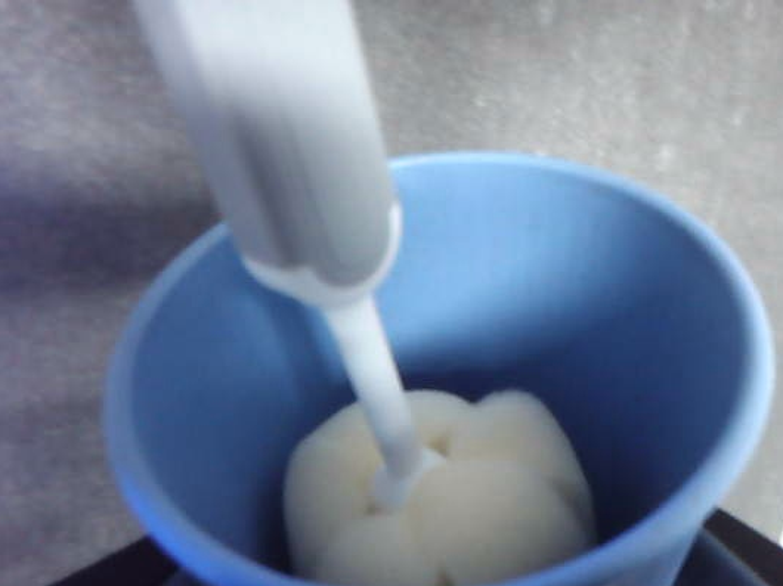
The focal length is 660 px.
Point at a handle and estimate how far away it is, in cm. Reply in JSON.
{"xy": [277, 133], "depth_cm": 6.7}
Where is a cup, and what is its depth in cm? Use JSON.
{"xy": [624, 326], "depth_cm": 10.7}
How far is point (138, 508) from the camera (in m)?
0.065
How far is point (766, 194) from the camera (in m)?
0.398
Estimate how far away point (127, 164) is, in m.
0.138
